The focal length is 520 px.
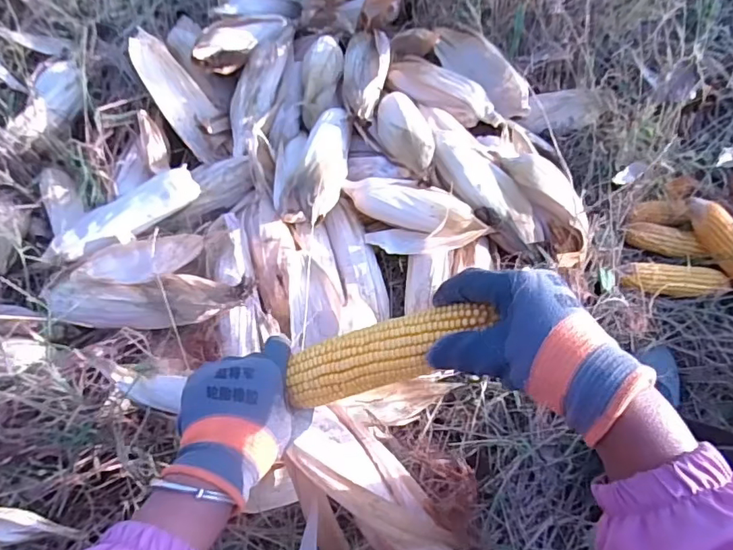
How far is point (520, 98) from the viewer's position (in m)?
0.836

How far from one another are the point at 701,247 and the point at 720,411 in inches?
10.49

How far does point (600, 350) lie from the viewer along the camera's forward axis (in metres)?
0.287

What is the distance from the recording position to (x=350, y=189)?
0.745 meters

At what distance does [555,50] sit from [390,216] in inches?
15.79

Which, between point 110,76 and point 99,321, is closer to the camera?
point 99,321

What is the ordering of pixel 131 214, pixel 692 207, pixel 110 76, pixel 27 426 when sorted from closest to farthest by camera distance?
pixel 27 426, pixel 131 214, pixel 692 207, pixel 110 76

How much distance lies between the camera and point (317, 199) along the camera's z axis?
2.242 ft

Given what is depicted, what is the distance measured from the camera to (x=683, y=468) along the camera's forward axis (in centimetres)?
25.6

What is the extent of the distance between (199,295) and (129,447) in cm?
20.0

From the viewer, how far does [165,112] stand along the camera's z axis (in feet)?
2.803

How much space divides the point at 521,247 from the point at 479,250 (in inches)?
2.34

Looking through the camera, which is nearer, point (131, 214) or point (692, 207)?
point (131, 214)

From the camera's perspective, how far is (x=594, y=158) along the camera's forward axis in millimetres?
852

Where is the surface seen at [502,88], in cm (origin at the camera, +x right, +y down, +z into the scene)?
(23.1, -31.6, 88.7)

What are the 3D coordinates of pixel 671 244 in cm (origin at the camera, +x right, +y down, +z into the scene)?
(49.1, -4.9, 82.2)

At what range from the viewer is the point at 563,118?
844 mm

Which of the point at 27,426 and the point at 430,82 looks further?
the point at 430,82

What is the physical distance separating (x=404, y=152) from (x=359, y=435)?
1.407 feet

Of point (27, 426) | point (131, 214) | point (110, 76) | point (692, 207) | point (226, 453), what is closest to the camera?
point (226, 453)

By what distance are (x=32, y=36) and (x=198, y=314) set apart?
24.70 inches

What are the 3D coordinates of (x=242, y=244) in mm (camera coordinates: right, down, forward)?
(-172, -42, 730)

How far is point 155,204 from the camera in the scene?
2.360 feet
